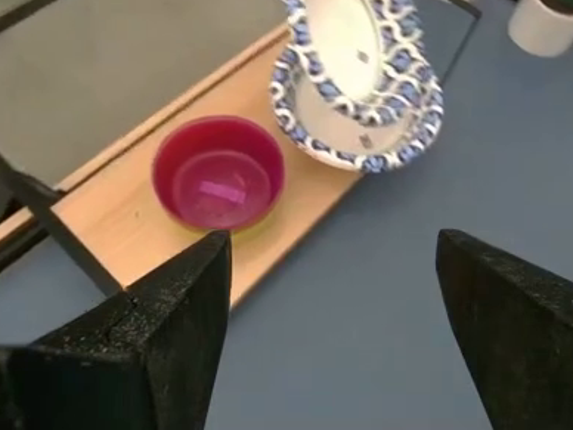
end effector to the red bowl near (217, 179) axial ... 0.333m
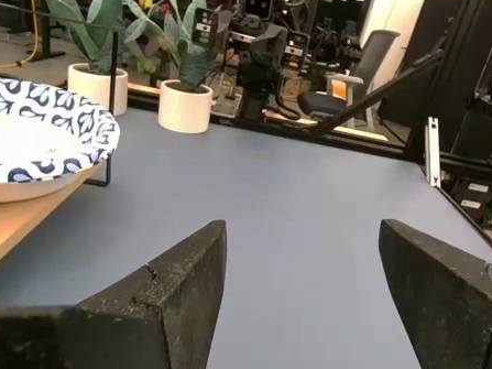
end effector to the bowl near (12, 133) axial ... 0.242m
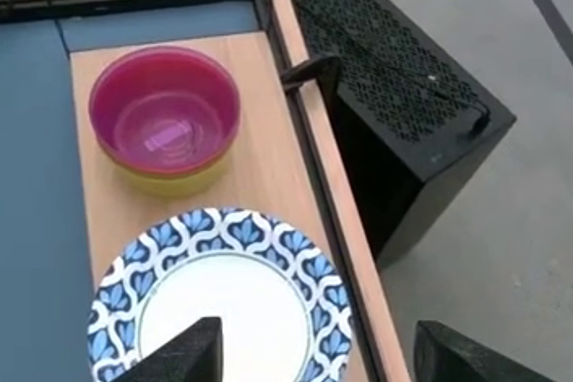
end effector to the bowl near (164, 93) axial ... 0.383m
